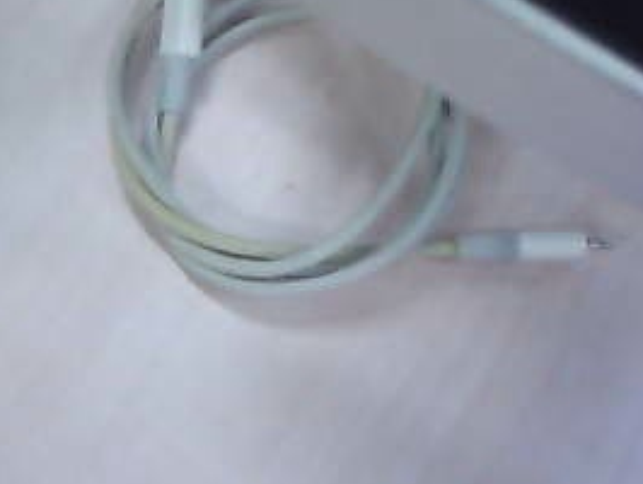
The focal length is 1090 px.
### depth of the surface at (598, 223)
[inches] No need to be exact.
9 in

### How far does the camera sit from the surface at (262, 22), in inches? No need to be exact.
10 in

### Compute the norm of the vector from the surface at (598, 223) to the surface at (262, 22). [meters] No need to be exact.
0.09 m

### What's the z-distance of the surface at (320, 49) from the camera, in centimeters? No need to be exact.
24 cm

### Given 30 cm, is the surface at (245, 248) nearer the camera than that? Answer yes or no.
yes

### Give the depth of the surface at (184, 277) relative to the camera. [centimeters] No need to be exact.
23 cm

